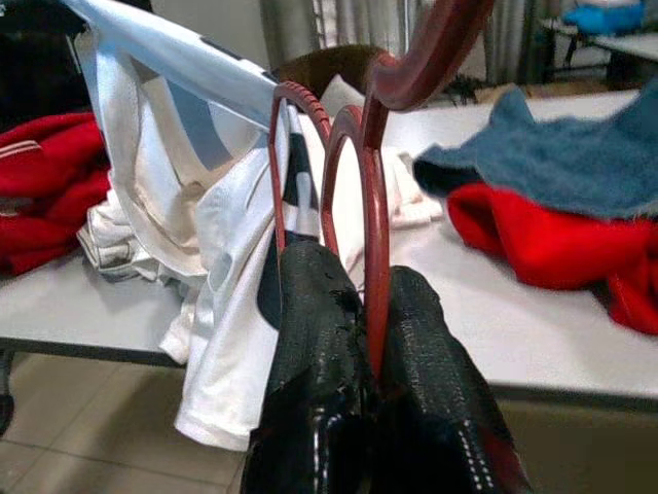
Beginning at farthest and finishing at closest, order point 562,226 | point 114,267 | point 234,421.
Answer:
1. point 114,267
2. point 562,226
3. point 234,421

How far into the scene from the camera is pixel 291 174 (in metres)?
0.24

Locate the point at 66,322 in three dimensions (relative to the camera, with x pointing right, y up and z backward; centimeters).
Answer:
(-22.8, -6.9, -36.3)

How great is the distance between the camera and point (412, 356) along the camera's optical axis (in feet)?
0.20

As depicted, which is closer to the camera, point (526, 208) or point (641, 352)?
point (641, 352)

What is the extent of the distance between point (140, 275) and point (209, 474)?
0.75 m

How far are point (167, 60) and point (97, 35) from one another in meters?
0.05

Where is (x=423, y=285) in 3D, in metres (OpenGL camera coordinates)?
(0.018, -0.008, -0.079)

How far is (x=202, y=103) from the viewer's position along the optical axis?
0.914 ft

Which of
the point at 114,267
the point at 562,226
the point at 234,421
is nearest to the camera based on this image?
the point at 234,421

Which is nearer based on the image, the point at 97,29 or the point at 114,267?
the point at 97,29

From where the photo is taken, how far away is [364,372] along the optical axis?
61mm

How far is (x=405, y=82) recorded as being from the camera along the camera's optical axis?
0.197 feet

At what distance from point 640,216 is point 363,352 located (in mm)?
296

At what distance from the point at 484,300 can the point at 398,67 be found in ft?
0.91

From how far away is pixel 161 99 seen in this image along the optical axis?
28.4 cm

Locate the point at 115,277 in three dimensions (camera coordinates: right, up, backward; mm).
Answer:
(-206, -32, -404)

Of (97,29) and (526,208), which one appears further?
(526,208)

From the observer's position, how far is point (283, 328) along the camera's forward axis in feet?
0.22

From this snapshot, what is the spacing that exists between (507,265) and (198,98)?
266 millimetres

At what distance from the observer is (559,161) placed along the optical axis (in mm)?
420

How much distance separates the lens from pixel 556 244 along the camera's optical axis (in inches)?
11.67

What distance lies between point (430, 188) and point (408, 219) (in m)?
0.07
